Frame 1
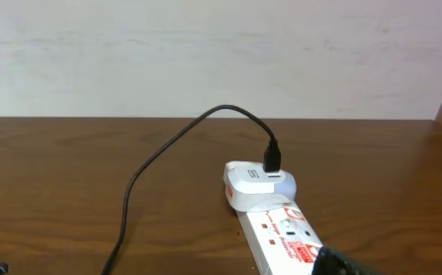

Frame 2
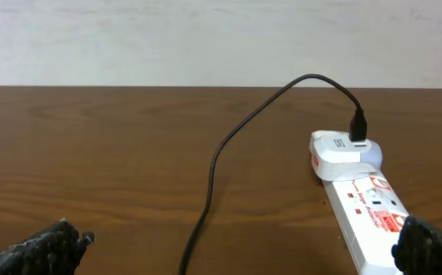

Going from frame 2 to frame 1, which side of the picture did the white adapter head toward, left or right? left
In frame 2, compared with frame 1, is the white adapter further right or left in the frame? right
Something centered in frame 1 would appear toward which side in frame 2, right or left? right
